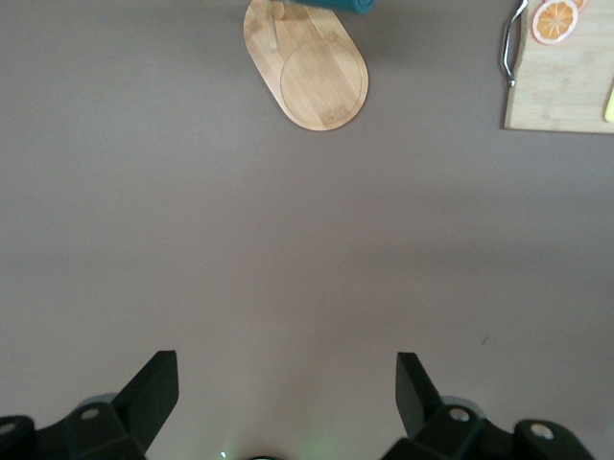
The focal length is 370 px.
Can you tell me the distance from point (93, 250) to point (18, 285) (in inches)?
6.04

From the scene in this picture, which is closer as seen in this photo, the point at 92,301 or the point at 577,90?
the point at 577,90

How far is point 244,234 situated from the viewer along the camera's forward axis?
1.997ft

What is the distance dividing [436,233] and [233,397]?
460 millimetres

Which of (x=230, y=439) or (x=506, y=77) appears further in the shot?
(x=230, y=439)

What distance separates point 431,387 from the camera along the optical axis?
121 mm

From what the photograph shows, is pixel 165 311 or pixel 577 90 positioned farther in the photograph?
pixel 165 311

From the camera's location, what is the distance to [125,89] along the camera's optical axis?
56.6cm

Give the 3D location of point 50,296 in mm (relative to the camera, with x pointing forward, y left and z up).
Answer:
(640, 451, -109)

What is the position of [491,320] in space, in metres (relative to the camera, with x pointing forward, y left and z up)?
(0.629, -0.309, -0.147)

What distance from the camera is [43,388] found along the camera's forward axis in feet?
2.227

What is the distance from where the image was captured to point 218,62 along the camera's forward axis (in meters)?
0.555

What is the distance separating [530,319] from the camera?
62.7 cm

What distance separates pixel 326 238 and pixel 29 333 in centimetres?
55.7

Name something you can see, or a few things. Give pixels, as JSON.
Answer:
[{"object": "cup", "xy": [330, 5]}]

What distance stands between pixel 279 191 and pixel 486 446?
51.9 centimetres

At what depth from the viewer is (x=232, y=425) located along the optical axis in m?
0.686

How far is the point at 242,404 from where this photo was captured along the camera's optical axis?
2.219ft
